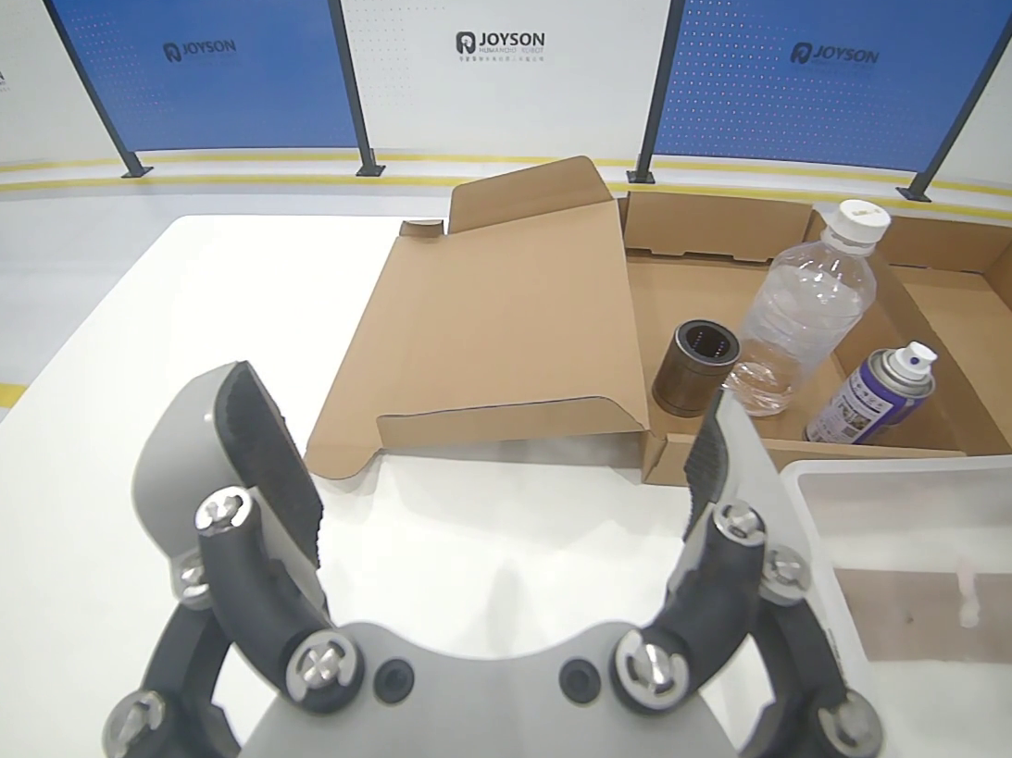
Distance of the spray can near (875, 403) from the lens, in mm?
292 mm

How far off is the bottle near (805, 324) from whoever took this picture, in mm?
297 mm

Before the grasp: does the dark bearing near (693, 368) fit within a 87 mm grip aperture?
yes

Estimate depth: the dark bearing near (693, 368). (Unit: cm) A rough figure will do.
34 cm

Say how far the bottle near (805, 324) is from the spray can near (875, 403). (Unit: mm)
73 mm

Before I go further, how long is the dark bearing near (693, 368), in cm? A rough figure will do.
8 cm

